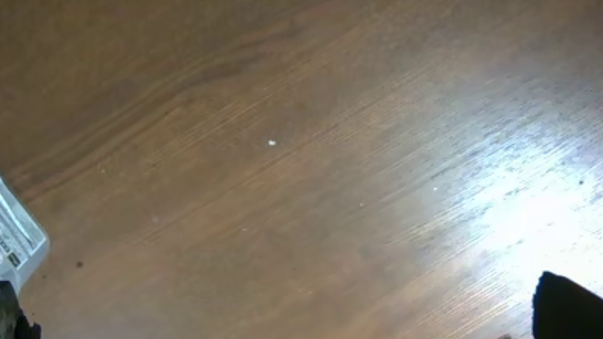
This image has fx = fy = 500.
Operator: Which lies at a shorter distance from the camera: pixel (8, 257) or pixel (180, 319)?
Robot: Pixel (8, 257)
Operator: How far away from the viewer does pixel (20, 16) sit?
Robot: About 0.334 m
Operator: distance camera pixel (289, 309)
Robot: About 0.418 m
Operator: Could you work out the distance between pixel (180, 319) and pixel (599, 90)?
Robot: About 0.377 m
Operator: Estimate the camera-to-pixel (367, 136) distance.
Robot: About 0.386 m
